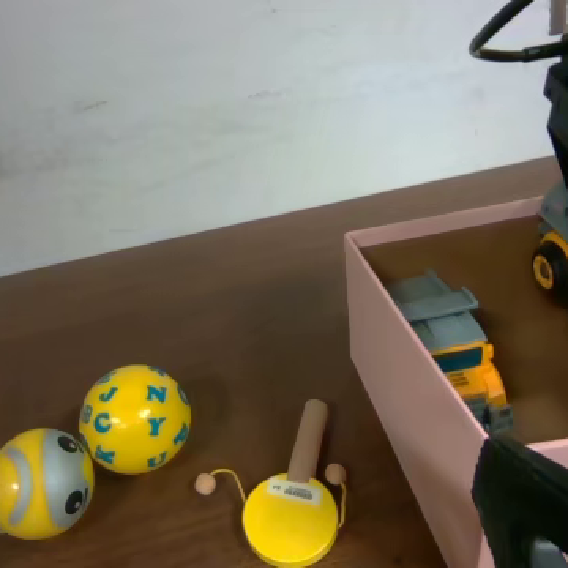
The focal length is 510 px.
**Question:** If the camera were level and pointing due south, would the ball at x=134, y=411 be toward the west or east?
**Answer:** east

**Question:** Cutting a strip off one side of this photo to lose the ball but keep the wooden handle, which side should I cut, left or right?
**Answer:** left

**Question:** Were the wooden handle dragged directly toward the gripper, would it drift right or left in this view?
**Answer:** left

